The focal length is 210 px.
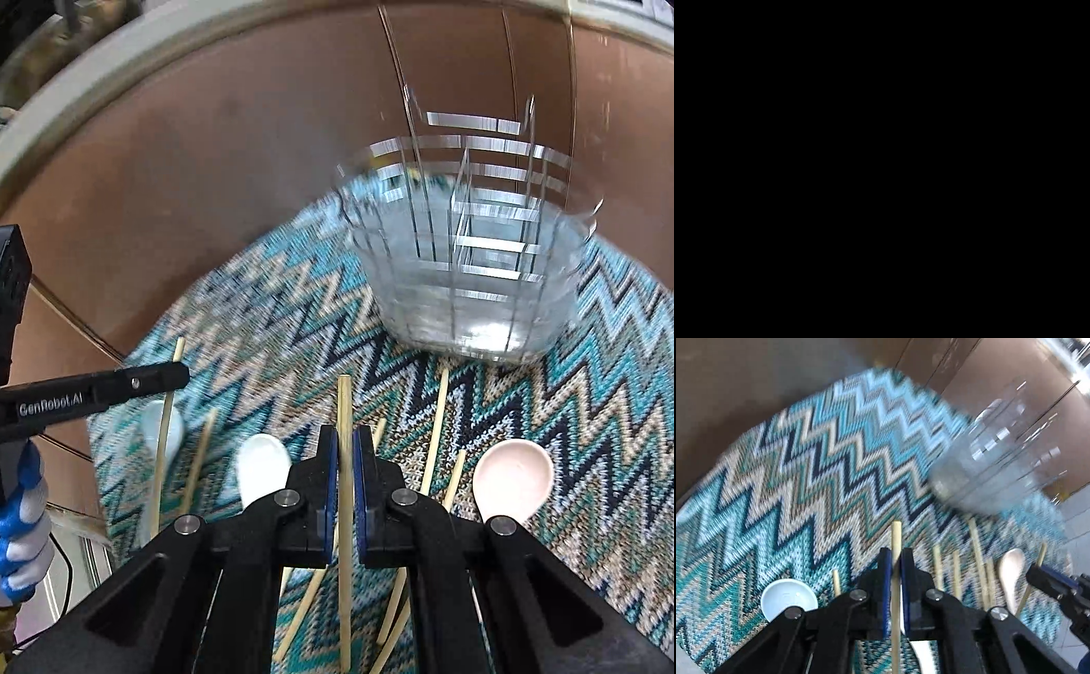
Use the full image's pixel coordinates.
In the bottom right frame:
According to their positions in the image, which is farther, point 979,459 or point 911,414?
point 911,414

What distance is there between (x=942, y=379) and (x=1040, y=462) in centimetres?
75.6

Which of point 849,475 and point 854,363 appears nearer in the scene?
point 849,475

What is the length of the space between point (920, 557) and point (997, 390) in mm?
947

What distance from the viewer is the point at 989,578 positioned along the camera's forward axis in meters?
0.245

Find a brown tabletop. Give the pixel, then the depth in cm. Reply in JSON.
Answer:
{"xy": [762, 346], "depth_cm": 15.2}

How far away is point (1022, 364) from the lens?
1.992 ft

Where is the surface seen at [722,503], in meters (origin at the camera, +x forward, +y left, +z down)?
(0.171, 0.166, 0.000)

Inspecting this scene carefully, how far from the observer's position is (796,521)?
0.198 m

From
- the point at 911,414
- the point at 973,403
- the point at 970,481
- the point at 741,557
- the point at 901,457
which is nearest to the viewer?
the point at 741,557

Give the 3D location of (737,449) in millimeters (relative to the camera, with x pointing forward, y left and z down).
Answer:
(195, 170, -63)

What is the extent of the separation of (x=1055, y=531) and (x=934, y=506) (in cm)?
34.1

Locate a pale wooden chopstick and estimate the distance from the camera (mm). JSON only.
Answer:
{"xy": [897, 541], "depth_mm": 124}

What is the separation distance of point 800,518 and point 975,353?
1.009 meters

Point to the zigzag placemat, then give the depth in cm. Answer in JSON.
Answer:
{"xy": [790, 480], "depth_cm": 21.2}

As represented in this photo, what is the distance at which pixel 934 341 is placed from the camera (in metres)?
0.431

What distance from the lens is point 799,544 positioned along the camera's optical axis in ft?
0.622

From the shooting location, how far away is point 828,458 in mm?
241

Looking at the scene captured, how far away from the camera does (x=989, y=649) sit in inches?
2.15

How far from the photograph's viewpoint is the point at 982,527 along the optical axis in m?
0.280
